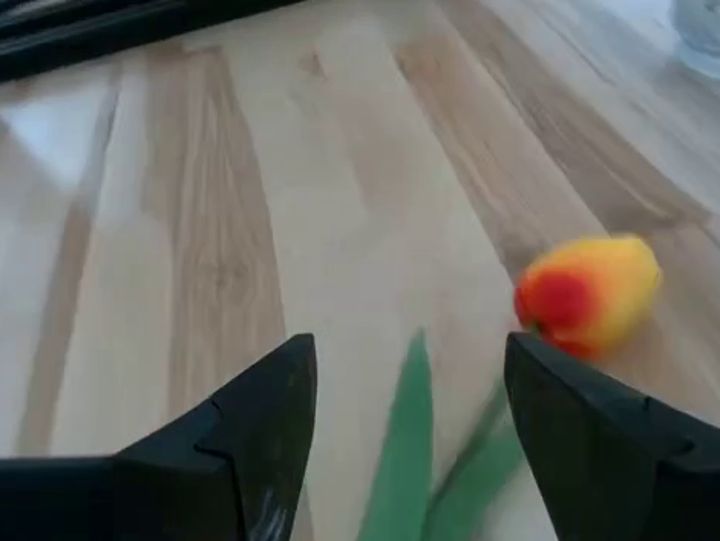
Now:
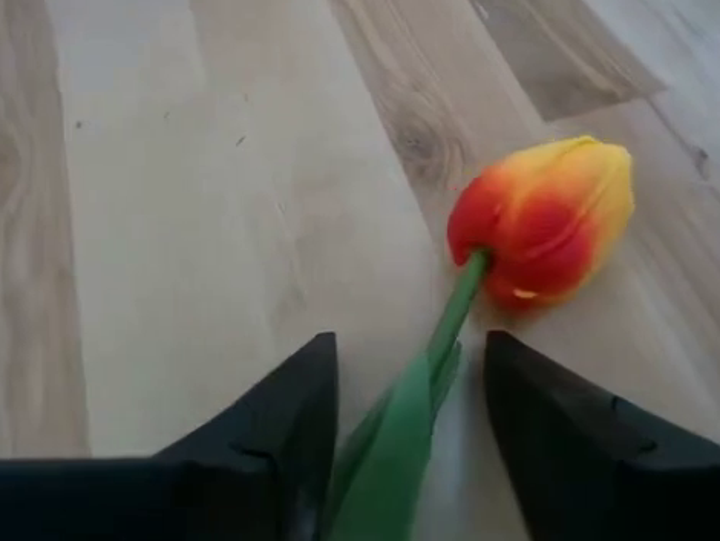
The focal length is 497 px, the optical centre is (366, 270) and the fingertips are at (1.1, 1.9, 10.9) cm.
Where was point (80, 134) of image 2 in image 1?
[288, 258]
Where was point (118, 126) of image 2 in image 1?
[312, 252]
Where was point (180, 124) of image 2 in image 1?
[353, 251]
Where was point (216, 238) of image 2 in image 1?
[379, 326]
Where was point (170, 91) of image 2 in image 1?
[345, 229]
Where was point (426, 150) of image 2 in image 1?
[525, 264]
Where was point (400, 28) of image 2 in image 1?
[502, 181]
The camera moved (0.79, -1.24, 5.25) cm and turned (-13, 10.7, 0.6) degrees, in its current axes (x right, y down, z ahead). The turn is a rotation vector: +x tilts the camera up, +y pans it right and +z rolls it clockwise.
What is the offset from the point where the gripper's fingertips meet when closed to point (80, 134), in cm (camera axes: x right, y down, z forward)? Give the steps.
Same point in image 1: (288, 258)
Lens distortion: small
Corrected for the turn = (288, 258) rotated by (13, -10.7, -0.6) degrees = (183, 140)
Disparity in x = 183 - 80 = 103 px
Pixels from centre = 183 - 366 = -183 px
Depth = (focal length · move right - pixels from centre · move ahead) / disparity = (497 · 0.79 - (-183) · 5.25) / 103 = (392.63 - (-960.75)) / 103 = 1353.38 / 103 = 13.1 cm
Right of the camera = (x - centre x) · depth / focal length = (80 - 366) · 13.1 / 497 = -7.5 cm
Down from the camera = (y - centre y) · depth / focal length = (134 - 270) · 13.1 / 497 = -3.6 cm
From the fingertips = (right, down, depth) - fingertips = (-7.5, -3.6, 13.1) - (1.1, 1.9, 10.9) = (-8.6, -5.5, 2.2) cm
If I closed now, would that point be between the fingertips? no
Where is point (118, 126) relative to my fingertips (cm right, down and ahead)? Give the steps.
Same point in image 1: (312, 252)
Lens distortion: small
Corrected for the turn = (312, 252) rotated by (13, -10.7, -0.6) degrees = (210, 134)
Disparity in x = 210 - 118 = 92 px
Pixels from centre = 210 - 366 = -156 px
Depth = (focal length · move right - pixels from centre · move ahead) / disparity = (497 · 0.79 - (-156) · 5.25) / 92 = (392.63 - (-819)) / 92 = 1211.63 / 92 = 13.2 cm
Right of the camera = (x - centre x) · depth / focal length = (118 - 366) · 13.2 / 497 = -6.6 cm
Down from the camera = (y - centre y) · depth / focal length = (126 - 270) · 13.2 / 497 = -3.8 cm
From the fingertips = (right, down, depth) - fingertips = (-6.6, -3.8, 13.2) - (1.1, 1.9, 10.9) = (-7.7, -5.7, 2.3) cm
If I closed now, would that point be between the fingertips? no
